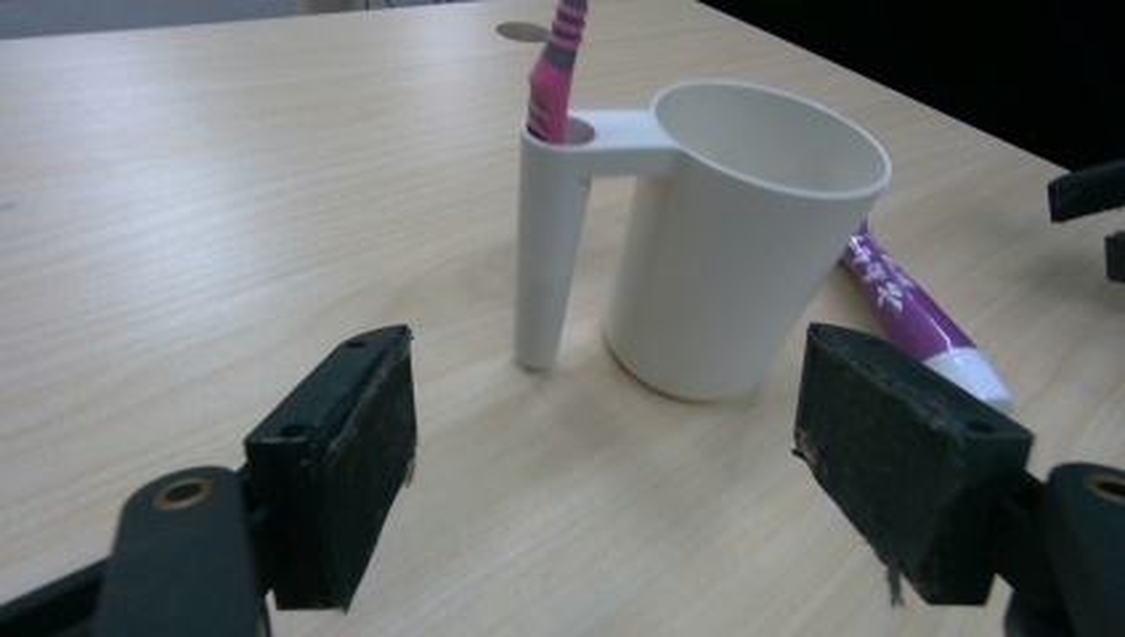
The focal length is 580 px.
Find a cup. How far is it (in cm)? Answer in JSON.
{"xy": [736, 253], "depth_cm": 17.3}
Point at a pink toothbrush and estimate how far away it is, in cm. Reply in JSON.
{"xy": [555, 72], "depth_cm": 14.3}
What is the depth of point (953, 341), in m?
0.225
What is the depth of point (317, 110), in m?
0.352
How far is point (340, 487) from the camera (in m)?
0.071
